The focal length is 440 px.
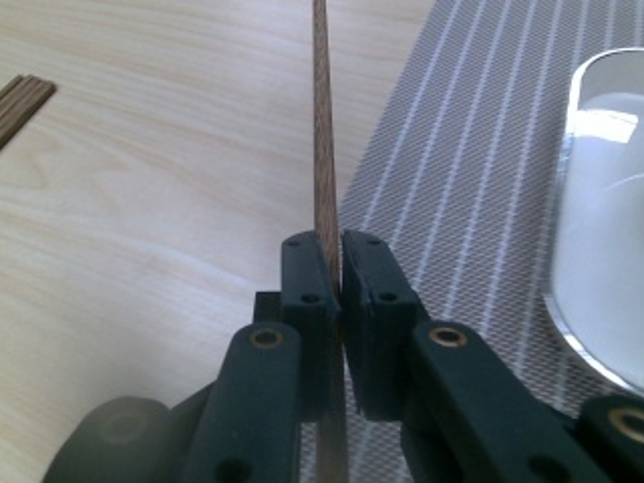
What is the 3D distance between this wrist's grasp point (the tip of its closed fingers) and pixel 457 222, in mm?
80

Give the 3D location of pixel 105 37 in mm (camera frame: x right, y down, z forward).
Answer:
(-125, -118, 242)

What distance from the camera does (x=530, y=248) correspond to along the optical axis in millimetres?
166

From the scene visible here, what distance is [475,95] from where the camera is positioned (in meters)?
0.208

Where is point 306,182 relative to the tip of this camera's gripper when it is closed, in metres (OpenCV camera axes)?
(-0.007, -0.032, 0.073)

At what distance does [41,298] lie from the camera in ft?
0.527

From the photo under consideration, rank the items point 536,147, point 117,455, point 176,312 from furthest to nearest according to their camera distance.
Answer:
1. point 536,147
2. point 176,312
3. point 117,455

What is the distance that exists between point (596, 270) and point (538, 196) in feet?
0.117

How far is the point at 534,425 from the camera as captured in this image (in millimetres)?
53

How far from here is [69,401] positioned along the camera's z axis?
14.1 centimetres

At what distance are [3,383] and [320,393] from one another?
5.20 inches

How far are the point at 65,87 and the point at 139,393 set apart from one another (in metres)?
0.173

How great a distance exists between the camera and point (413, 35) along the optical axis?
0.234m

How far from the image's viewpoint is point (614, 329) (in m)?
0.148

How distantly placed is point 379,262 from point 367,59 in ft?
0.548

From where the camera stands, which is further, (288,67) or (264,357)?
(288,67)

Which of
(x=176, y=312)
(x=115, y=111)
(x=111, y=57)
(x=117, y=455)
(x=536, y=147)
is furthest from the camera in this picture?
(x=111, y=57)

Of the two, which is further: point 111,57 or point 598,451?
point 111,57

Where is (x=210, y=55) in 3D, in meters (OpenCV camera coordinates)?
(-0.060, -0.100, 0.231)

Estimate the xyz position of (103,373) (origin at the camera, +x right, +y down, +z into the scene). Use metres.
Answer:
(-0.076, 0.046, 0.146)

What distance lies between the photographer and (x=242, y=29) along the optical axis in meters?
0.241

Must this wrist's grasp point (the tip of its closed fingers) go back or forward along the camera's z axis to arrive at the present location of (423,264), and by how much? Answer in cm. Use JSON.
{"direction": "forward", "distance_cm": 5.1}

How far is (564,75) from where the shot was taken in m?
0.213

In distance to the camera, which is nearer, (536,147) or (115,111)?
(536,147)

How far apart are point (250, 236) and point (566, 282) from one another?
4.52 inches

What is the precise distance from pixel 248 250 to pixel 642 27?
0.747 feet

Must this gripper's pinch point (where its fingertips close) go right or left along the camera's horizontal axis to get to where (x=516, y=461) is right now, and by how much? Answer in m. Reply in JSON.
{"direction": "right", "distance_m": 0.020}
